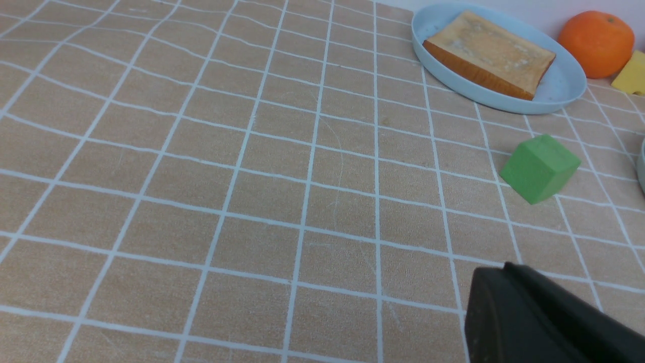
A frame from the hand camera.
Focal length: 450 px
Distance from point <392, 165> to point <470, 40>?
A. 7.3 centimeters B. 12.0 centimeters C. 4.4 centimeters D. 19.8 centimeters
D
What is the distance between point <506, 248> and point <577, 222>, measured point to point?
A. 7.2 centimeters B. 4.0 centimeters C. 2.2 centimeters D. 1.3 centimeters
A
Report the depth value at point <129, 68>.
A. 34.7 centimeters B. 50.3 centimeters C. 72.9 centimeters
A
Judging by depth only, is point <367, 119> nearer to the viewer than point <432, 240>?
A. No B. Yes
A
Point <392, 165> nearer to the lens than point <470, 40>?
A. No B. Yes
B
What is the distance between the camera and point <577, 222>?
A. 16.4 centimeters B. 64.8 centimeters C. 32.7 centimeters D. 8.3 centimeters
C
